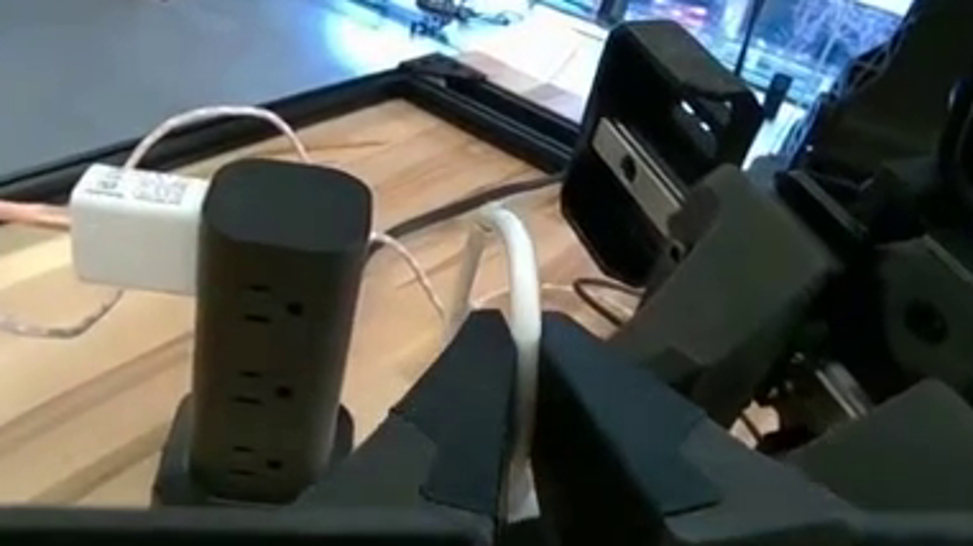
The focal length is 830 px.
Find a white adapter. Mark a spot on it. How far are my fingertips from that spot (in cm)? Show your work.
Where the fingertips would meet: pixel (503, 363), depth ≈ 11.0 cm
White adapter: pixel (139, 207), depth ≈ 29.5 cm
Ahead = object depth − fingertip depth = 29.5 − 11.0 = 18.5 cm
Right of the fingertips ≈ -11.3 cm
Down from the fingertips ≈ -2.3 cm
Straight-line distance = √(ahead² + right² + down²) = √(18.5² + (-11.3)² + (-2.3)²) = 21.8 cm
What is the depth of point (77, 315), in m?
0.46
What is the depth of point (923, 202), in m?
0.15
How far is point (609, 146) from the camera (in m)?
0.20
